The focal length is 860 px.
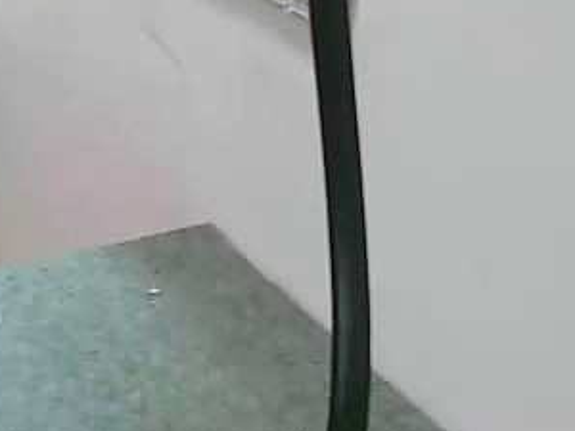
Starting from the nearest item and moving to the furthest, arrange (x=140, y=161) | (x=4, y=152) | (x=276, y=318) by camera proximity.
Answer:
(x=276, y=318)
(x=140, y=161)
(x=4, y=152)

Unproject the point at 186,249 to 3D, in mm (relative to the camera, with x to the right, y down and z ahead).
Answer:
(-90, 32, 796)

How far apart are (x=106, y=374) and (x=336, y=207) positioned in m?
0.54

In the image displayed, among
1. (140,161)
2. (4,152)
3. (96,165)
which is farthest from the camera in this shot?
(4,152)

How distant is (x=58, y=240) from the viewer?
1101mm

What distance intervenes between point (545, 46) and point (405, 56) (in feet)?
0.39

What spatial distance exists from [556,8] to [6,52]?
0.78 meters

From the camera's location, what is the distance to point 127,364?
2.123 ft

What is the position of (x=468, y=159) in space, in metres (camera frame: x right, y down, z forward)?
(0.123, -0.038, 0.583)

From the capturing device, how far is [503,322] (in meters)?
0.58

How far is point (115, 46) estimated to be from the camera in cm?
91.0

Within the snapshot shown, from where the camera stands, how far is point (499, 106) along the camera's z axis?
1.821 feet

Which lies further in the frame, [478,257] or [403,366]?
[403,366]

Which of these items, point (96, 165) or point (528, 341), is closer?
point (528, 341)

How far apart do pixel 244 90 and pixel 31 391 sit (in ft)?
1.01

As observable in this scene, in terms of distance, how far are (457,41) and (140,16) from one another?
39.0 centimetres

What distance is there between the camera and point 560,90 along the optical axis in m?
0.52

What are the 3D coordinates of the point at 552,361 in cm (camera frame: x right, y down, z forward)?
(17.5, 9.6, 55.2)

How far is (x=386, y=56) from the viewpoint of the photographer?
24.70 inches

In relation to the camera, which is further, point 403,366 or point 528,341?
point 403,366

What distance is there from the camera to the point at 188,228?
2.725ft

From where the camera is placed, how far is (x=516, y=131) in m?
0.55

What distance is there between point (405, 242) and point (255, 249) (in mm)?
189
